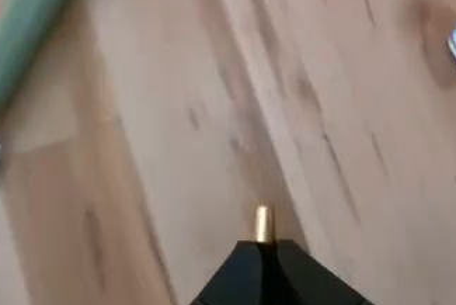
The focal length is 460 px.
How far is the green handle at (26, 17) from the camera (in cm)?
15.0
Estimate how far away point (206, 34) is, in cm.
14.4
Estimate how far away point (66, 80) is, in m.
0.144
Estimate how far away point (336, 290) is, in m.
0.078
